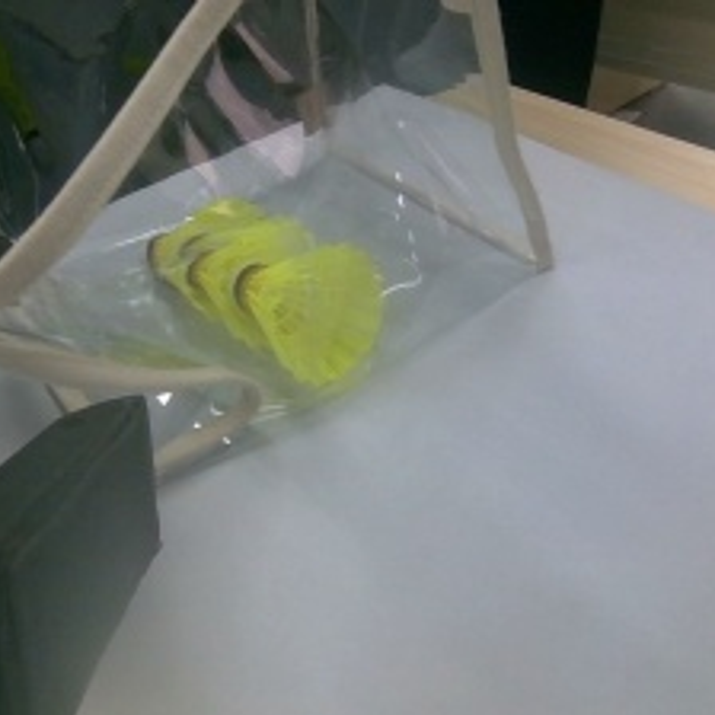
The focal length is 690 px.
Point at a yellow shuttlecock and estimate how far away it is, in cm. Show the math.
Location: (311, 295)
Edges: (268, 344), (376, 270)
Span in pixels = √((376 - 268)² + (344 - 270)²) = 131 px
True span ≈ 6.1 cm
Depth = focal length × true span / span in pixels = 690 × 6.1 / 131 = 32.1 cm
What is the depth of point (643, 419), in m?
0.290
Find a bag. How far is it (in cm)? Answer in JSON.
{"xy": [170, 199], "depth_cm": 48.2}
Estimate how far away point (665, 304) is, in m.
0.341
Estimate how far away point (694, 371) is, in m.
0.307
